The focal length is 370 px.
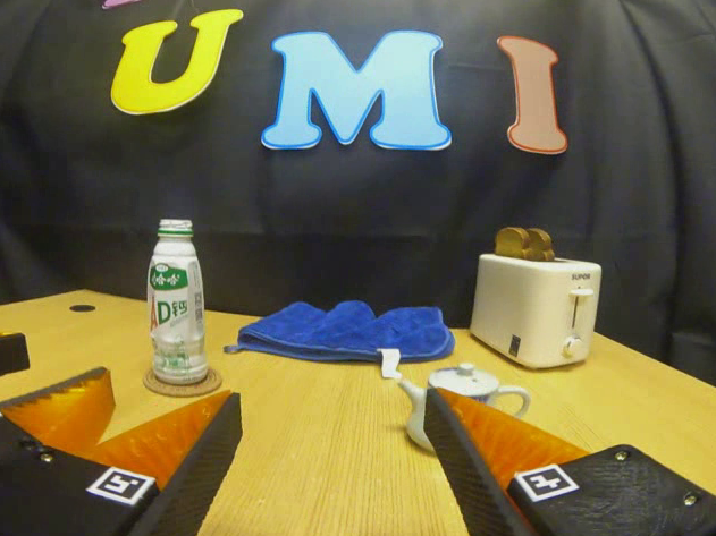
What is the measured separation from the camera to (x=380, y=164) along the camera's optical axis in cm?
65.4

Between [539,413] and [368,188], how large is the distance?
0.515 meters

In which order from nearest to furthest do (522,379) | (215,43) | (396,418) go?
1. (396,418)
2. (522,379)
3. (215,43)

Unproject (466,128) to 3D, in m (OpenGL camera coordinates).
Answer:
(0.222, 0.307, -0.642)

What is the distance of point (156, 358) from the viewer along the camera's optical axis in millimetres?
343

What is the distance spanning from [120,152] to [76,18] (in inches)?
27.00

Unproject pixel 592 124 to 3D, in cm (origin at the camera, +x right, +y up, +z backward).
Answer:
(54.3, 35.0, -62.7)

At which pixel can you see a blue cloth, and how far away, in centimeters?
(344,330), 52.3 centimeters

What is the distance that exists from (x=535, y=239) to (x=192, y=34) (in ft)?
2.920

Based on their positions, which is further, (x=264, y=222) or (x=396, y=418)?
(x=264, y=222)

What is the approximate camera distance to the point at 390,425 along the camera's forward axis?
1.027 ft

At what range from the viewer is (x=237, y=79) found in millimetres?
640

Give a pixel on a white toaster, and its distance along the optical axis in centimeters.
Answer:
[535,307], 44.1 centimeters

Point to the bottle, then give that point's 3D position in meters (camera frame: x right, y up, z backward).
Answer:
[176, 301], at (-0.185, -0.043, -0.335)

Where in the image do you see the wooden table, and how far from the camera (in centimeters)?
(321, 505), 19.1 centimeters

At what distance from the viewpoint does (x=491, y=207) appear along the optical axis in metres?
0.664

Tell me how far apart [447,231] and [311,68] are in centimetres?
47.2

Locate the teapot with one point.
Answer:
(463, 386)

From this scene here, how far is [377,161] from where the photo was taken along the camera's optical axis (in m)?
0.653

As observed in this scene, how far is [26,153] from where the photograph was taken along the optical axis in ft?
2.050

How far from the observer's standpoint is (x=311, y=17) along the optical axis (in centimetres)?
63.5

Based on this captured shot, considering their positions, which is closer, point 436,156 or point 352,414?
point 352,414
